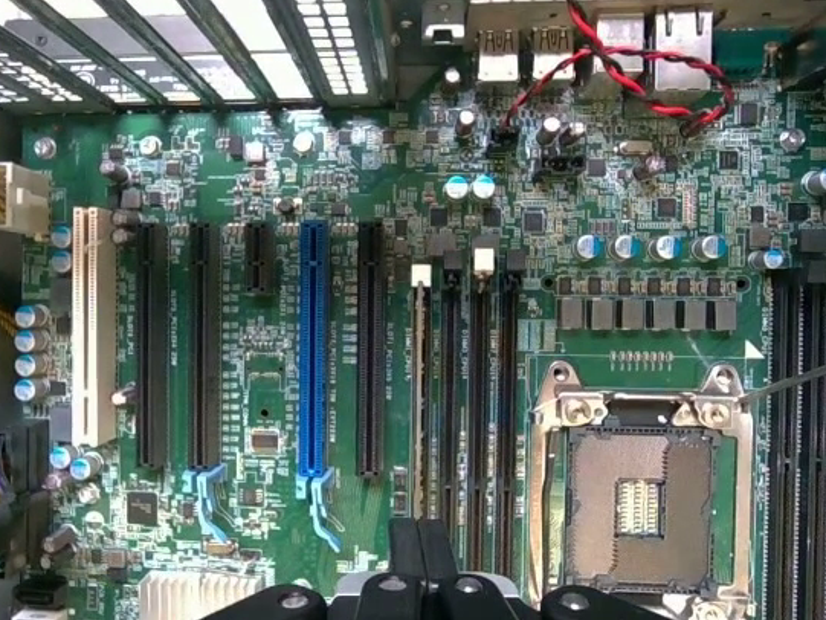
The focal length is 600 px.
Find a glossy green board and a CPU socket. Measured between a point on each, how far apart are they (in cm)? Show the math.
Glossy green board: at (493, 168), depth ≈ 21.5 cm
CPU socket: at (642, 504), depth ≈ 21.2 cm
Gap across the image ≈ 13.1 cm
Depth gap = 21.5 − 21.2 = 0.3 cm
Straight-line distance = √(gap across the image² + depth gap²) = √(13.1² + 0.3²) = 13.1 cm
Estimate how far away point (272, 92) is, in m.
0.209
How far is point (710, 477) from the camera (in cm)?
20.8
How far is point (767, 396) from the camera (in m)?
0.208
